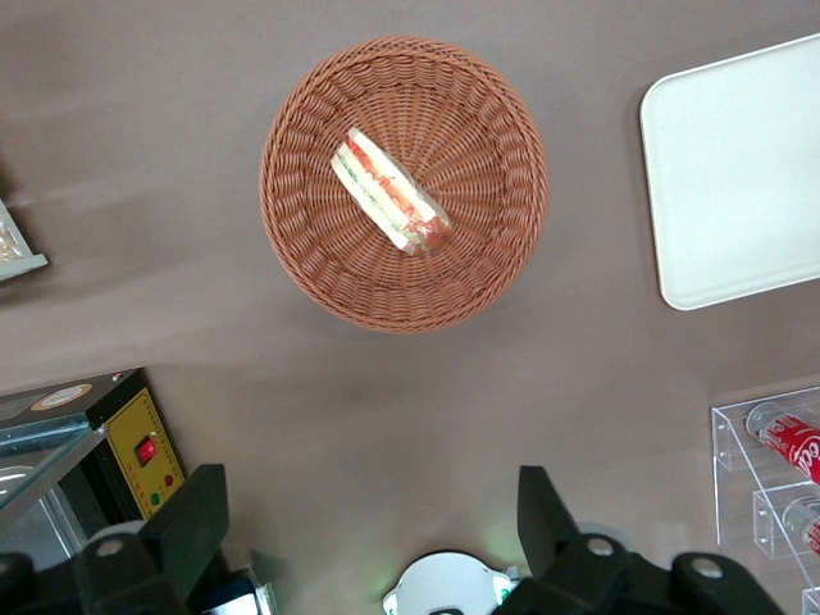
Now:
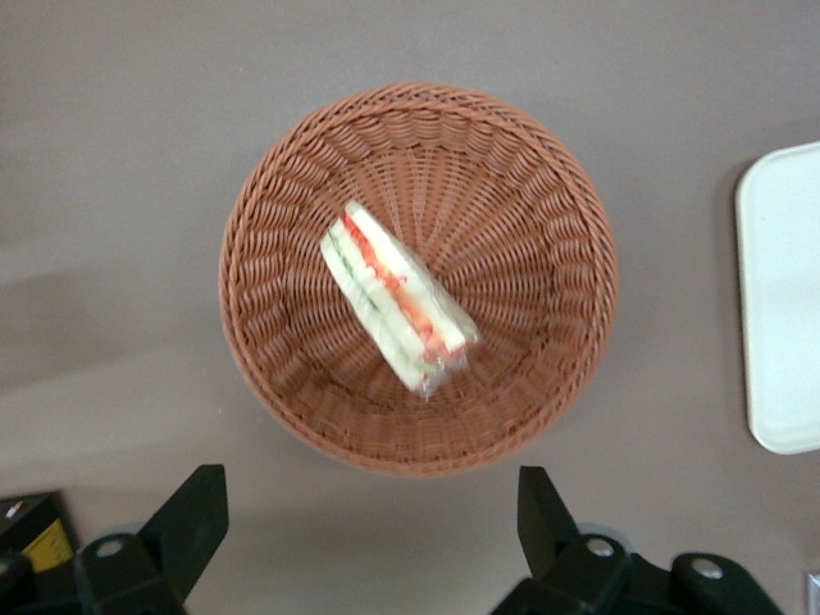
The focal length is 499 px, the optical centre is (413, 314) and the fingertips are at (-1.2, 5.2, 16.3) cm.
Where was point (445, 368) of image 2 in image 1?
[424, 237]
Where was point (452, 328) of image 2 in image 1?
[428, 208]
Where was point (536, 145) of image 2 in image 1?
[483, 78]
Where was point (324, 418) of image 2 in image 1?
[341, 293]
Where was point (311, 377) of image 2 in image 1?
[329, 266]
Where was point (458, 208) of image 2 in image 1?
[431, 130]
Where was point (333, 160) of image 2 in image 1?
[337, 98]
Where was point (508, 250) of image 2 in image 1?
[470, 161]
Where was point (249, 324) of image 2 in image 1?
[282, 224]
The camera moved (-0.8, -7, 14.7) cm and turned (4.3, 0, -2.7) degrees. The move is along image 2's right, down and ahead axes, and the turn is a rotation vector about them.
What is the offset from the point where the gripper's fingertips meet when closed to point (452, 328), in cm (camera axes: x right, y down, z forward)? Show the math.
In image 1: (428, 208)
Lens distortion: small
Without the rotation = (428, 208) rotated by (-4.3, 0, 2.7) degrees = (432, 247)
Parallax in y = 247 - 328 = -81 px
Pixels from centre = 247 - 314 = -67 px
Depth = (focal length * move down - pixels from centre * move ahead) / parallax = (499 * (-7) - (-67) * 14.7) / (-81) = (-3493 - (-984.9)) / (-81) = -2508.1 / (-81) = 31.0 cm
Right of the camera = (x - centre x) * depth / focal length = (452 - 413) * 31.0 / 499 = 2.4 cm
Down from the camera = (y - centre y) * depth / focal length = (328 - 314) * 31.0 / 499 = 0.9 cm
Offset = (right, down, depth) - fingertips = (2.4, 0.9, 31.0) - (-1.2, 5.2, 16.3) = (3.6, -4.3, 14.7) cm
Would closing now pinch that exact spot? no
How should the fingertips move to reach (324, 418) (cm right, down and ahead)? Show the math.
In image 1: (341, 293)
Lens distortion: small
Without the rotation = (341, 293) rotated by (-4.3, 0, 2.7) degrees = (341, 327)
Parallax in y = 327 - 418 = -91 px
Pixels from centre = 327 - 314 = 13 px
Depth = (focal length * move down - pixels from centre * move ahead) / parallax = (499 * (-7) - 13 * 14.7) / (-91) = (-3493 - 191.1) / (-91) = -3684.1 / (-91) = 40.5 cm
Right of the camera = (x - centre x) * depth / focal length = (324 - 413) * 40.5 / 499 = -7.2 cm
Down from the camera = (y - centre y) * depth / focal length = (418 - 314) * 40.5 / 499 = 8.4 cm
Offset = (right, down, depth) - fingertips = (-7.2, 8.4, 40.5) - (-1.2, 5.2, 16.3) = (-6.0, 3.2, 24.2) cm
Would closing now pinch that exact spot? no
